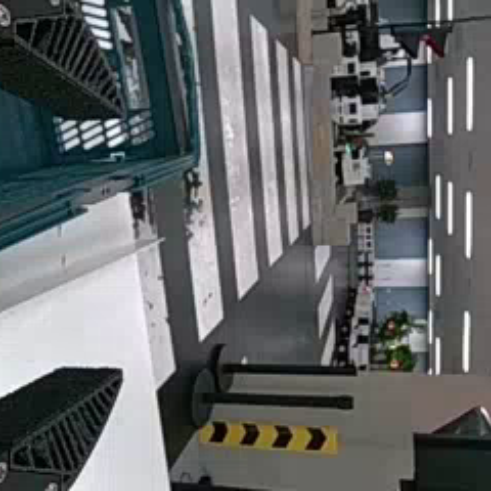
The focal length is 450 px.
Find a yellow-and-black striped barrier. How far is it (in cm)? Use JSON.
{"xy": [236, 434], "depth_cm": 250.1}
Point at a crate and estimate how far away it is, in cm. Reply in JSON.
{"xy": [19, 164], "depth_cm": 40.7}
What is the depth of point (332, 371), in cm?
274.5
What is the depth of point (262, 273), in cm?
395.2
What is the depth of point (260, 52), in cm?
405.6
